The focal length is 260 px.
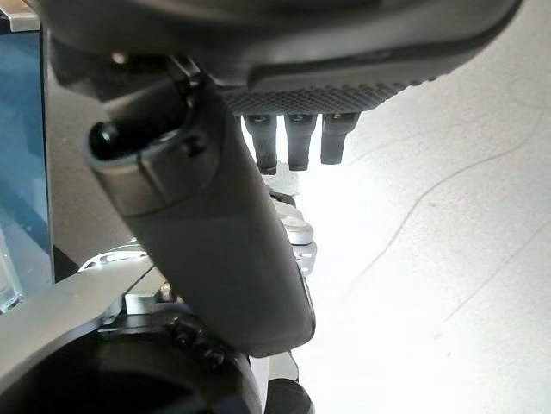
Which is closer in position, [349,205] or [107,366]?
[107,366]

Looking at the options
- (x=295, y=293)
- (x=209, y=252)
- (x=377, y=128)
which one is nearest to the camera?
(x=209, y=252)

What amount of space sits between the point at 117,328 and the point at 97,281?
1.14 inches

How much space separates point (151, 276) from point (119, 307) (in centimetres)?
2.0

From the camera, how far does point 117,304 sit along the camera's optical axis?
0.337ft

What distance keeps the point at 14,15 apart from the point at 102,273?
0.648 feet

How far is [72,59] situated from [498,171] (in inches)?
31.31

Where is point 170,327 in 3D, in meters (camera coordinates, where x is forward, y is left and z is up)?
(0.090, 0.036, -0.038)

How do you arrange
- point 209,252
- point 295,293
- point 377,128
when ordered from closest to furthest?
point 209,252 < point 295,293 < point 377,128

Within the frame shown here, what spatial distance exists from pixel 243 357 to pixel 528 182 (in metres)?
0.793

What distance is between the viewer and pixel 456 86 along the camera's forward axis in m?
0.592

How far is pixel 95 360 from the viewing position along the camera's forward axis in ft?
0.288

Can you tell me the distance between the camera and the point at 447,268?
0.671 m

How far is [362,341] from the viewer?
2.424 feet

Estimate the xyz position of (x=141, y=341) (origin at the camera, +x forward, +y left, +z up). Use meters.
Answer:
(0.095, 0.049, -0.046)

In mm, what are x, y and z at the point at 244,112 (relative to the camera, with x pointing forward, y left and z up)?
(89, 11, 35)

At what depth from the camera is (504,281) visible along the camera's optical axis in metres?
0.654

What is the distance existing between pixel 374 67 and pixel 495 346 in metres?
0.932

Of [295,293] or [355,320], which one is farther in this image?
[355,320]

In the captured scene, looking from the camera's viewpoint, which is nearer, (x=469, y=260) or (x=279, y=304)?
(x=279, y=304)

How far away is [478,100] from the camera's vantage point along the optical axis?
23.47 inches

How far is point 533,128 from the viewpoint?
23.11 inches

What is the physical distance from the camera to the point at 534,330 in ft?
2.188
